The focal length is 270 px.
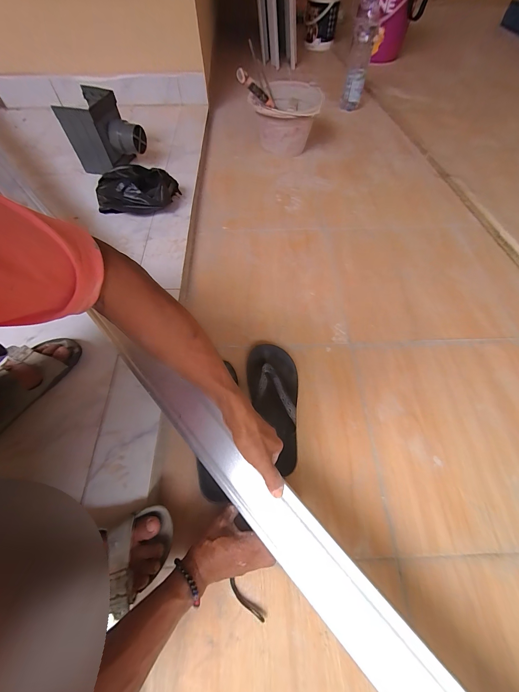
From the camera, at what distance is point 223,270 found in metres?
0.747

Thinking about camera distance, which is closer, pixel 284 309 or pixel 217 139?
pixel 284 309

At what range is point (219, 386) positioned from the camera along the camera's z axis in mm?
340

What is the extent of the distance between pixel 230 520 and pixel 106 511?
202mm

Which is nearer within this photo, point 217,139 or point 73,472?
point 73,472

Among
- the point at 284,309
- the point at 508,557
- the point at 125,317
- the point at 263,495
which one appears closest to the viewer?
the point at 125,317

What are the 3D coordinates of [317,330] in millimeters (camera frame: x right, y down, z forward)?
(134, -36, 635)

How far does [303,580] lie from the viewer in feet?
1.110

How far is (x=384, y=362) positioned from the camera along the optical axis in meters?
0.599

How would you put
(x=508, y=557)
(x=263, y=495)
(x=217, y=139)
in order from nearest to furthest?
(x=263, y=495) < (x=508, y=557) < (x=217, y=139)

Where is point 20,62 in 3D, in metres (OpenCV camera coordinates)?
(-0.862, -1.021, 0.983)

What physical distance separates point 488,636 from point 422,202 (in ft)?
3.236

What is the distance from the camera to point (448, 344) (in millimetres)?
621

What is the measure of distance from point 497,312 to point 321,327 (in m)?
0.429

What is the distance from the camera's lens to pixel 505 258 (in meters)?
0.728

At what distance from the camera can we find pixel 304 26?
1377mm

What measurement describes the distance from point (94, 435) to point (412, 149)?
128.7 cm

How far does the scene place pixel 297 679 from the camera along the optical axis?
0.377 meters

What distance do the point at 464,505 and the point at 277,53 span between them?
1.872 m

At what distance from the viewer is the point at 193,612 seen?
16.18 inches

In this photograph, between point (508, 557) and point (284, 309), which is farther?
point (284, 309)

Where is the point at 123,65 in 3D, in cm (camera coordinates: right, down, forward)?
(-53.8, -111.0, 108.0)

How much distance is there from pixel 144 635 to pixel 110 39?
1.659 m
